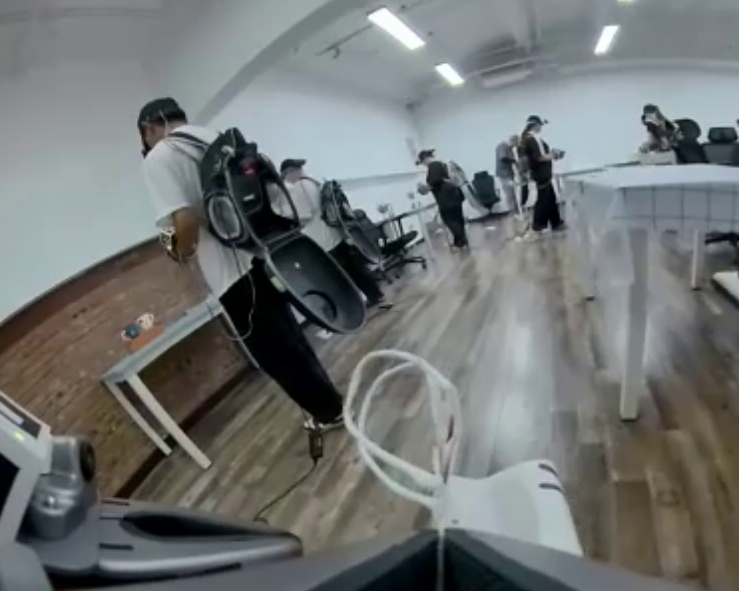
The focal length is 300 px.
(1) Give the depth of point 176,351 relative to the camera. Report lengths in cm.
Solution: approx. 232.4 cm
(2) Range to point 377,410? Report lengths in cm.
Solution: approx. 139.6 cm
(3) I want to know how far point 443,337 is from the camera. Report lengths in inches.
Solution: approx. 73.2 in
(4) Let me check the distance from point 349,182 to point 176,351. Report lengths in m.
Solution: approx. 3.160 m
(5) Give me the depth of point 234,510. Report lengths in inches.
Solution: approx. 44.5 in
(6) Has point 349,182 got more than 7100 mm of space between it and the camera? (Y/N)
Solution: N
